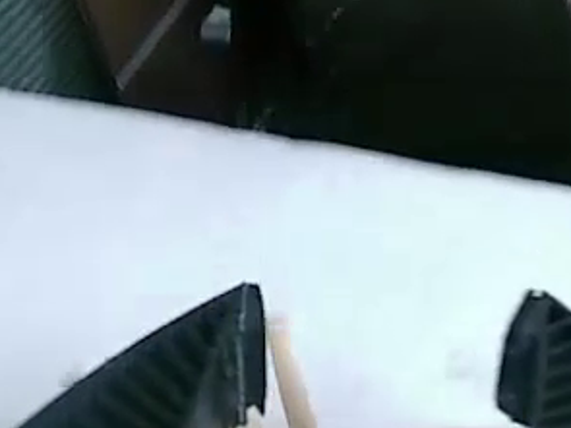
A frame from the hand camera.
Tell me if the spot at pixel (467, 212) is nearer to the camera than 250 millimeters. -> No
what is distance of the spot at pixel (43, 293) to the camera -> 413 millimeters
Tell me which of the spot at pixel (66, 107) and the spot at pixel (144, 248) sits nearer to the lens. -> The spot at pixel (144, 248)
Give the depth of the spot at pixel (51, 281) relative to the camera. -> 418 millimeters
depth from camera for the spot at pixel (293, 306) -> 398 millimeters
Give the depth of the spot at pixel (202, 268) relative to the camera. -> 418 millimeters
